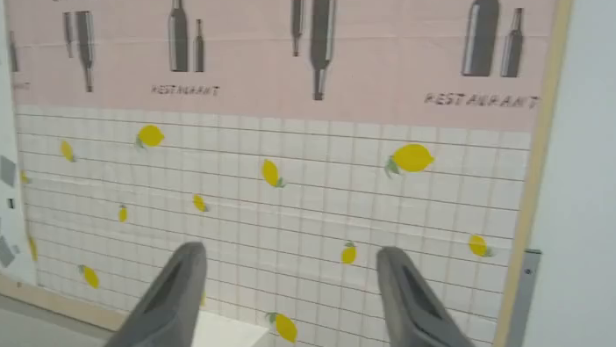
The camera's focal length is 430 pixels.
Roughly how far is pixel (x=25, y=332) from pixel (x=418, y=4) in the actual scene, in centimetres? roughly 79.2 centimeters
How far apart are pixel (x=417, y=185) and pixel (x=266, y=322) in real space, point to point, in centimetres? roughly 47.1 centimeters
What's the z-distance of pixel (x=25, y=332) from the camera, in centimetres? roughly 50.3 centimeters
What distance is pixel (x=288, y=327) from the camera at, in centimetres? roughly 96.3 centimeters
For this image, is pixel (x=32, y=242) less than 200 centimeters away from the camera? yes
